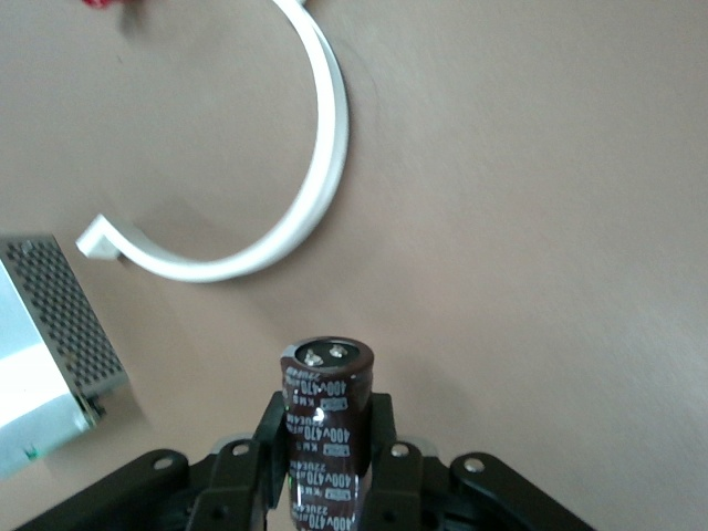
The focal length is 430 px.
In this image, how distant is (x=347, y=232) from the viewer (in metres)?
0.227

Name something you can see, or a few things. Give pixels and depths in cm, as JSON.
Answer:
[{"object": "capacitor", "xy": [325, 427], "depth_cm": 12.8}, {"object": "white strip", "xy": [321, 167], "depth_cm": 20.3}]

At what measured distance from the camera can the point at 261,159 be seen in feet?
0.773

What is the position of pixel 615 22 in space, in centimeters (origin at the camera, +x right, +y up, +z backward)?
(11.4, 10.9, -18.7)

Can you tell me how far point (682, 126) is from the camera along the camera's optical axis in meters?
0.185

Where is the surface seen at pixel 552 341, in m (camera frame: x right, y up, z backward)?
(0.095, -0.035, -0.208)

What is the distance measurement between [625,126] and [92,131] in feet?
0.960

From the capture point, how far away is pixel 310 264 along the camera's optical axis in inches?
9.23

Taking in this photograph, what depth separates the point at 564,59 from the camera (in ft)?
0.635

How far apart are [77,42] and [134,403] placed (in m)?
0.225

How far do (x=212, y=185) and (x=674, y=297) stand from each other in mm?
240

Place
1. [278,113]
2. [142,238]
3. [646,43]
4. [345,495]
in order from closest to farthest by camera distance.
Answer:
[345,495] → [646,43] → [278,113] → [142,238]

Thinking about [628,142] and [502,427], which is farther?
[502,427]

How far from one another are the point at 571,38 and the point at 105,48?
0.255 m

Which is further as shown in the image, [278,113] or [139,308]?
[139,308]

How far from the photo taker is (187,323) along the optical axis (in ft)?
0.847

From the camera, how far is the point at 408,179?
217mm

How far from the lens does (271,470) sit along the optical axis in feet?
0.412
